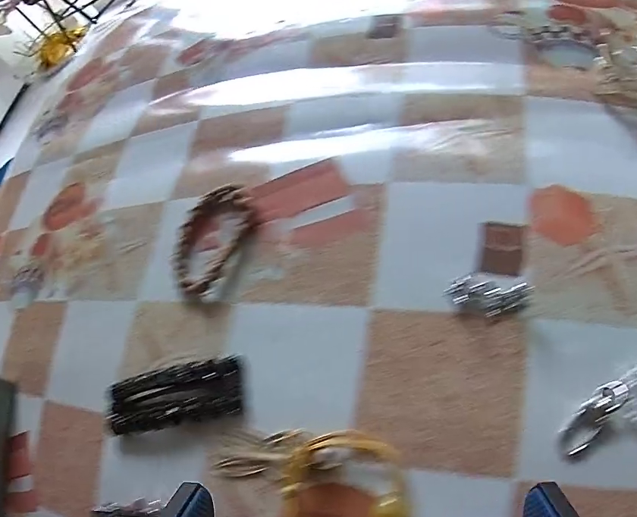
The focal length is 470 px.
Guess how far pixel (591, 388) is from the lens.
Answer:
Approx. 14.9 centimeters.
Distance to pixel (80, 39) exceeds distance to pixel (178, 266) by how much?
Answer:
Approx. 170.8 centimeters.
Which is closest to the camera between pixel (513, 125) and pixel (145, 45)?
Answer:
Pixel (513, 125).
